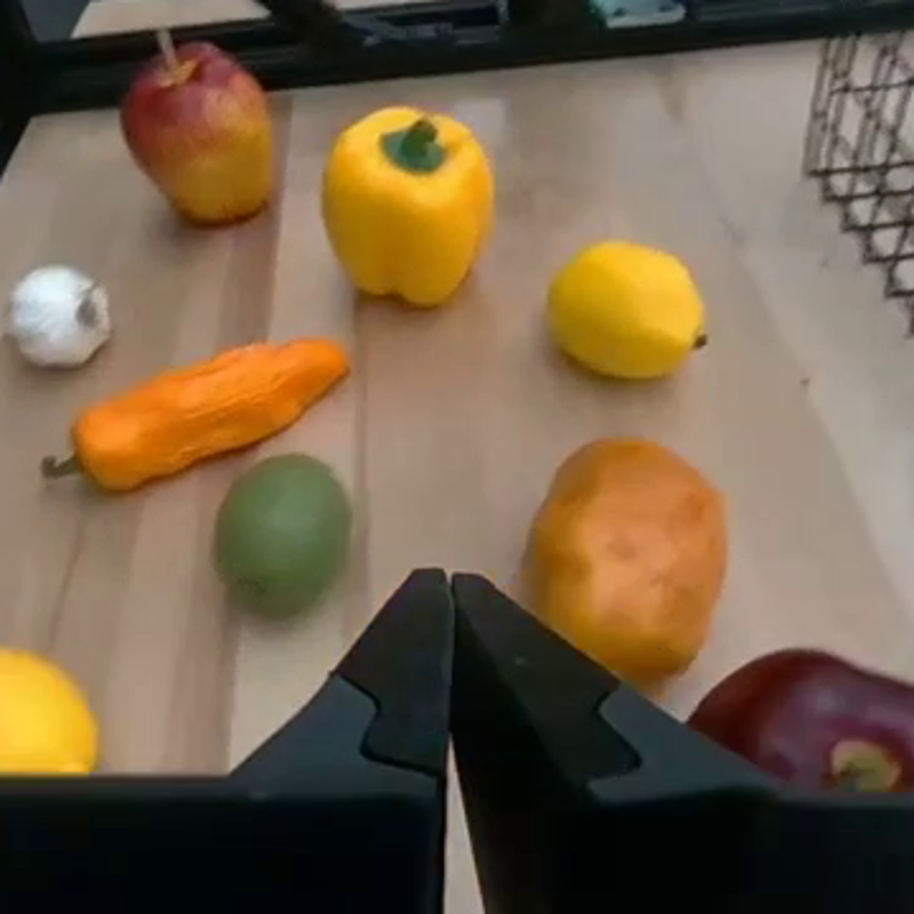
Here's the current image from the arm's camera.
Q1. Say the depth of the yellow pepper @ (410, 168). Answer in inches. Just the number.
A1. 13.6

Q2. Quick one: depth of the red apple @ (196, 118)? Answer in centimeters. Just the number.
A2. 40.1

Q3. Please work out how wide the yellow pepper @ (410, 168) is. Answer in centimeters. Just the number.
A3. 7.4

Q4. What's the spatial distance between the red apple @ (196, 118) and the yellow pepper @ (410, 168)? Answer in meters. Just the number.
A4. 0.125

